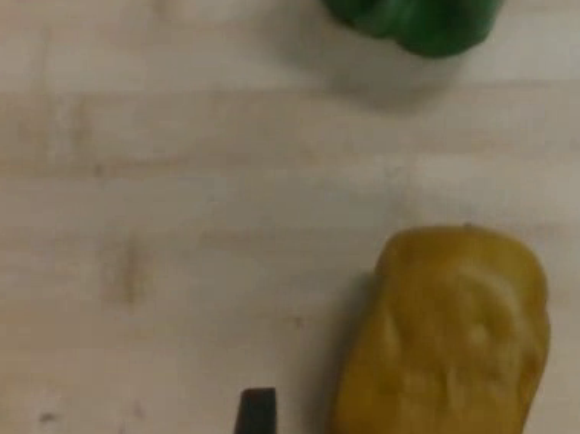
Prompt: I want to know how far the potato at (446, 379) is from the camera. Give it in centimetres. Round it. Return JSON.
Response: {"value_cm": 24}

Prompt: Camera-to-point at (68, 63) range? Give it in centimetres. Round it. Return JSON.
Response: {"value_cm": 32}

Prompt: Does the point at (392, 268) appear deeper in the image than the point at (161, 277)? Return JSON.
Response: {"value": false}

Prompt: depth from camera for the point at (61, 355)
Give it in centimetres. Round it. Return JSON.
Response: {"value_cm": 30}

